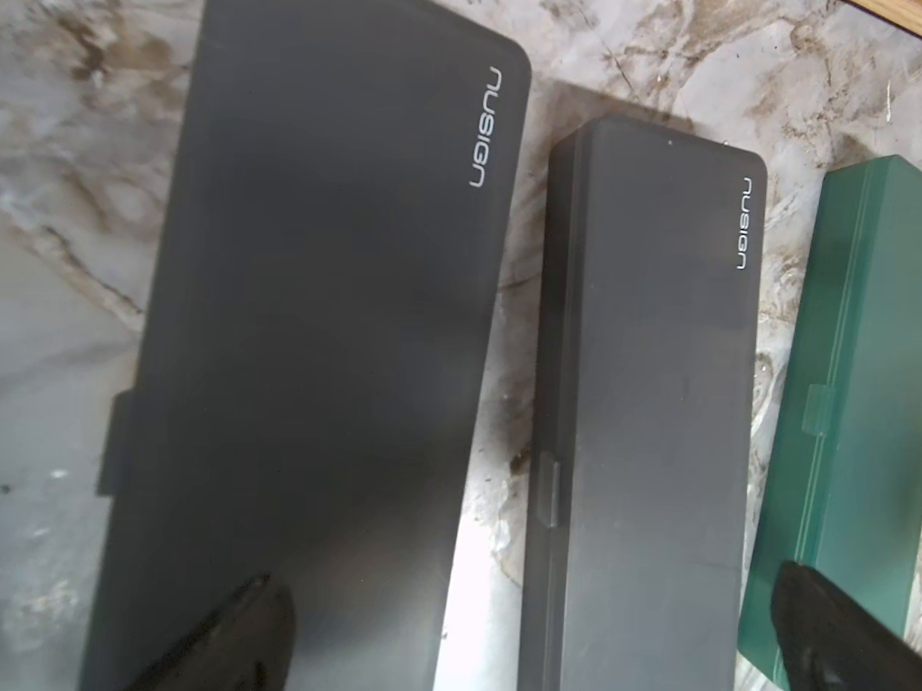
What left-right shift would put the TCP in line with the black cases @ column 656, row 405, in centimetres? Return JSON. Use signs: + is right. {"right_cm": 3.5}
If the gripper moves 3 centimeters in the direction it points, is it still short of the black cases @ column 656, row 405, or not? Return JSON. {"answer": true}
